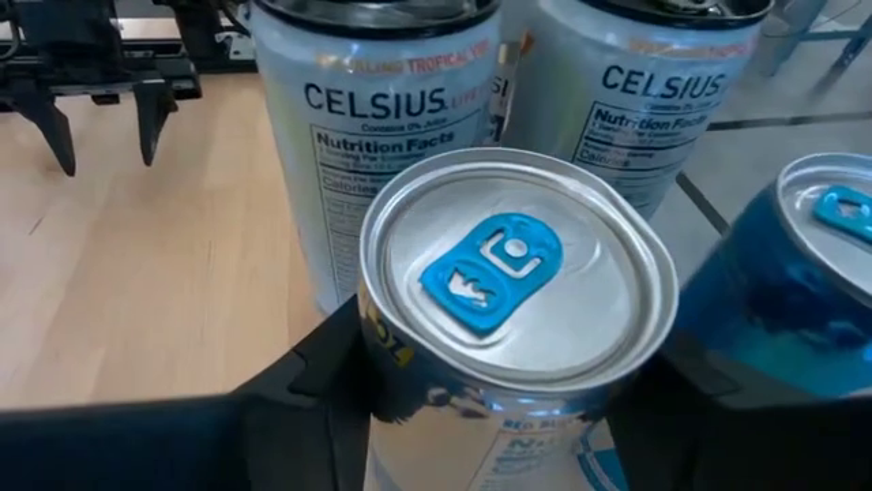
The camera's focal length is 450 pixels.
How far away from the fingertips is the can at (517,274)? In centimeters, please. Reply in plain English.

Right now, the can at (517,274) is 3.7cm from the gripper tips.

